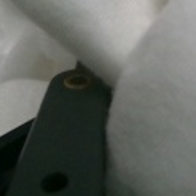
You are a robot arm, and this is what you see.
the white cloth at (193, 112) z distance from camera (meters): 0.060
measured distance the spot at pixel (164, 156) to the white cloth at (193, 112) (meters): 0.010
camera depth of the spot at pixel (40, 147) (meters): 0.067
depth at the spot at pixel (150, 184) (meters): 0.065
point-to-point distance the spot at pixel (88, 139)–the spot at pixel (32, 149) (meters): 0.010
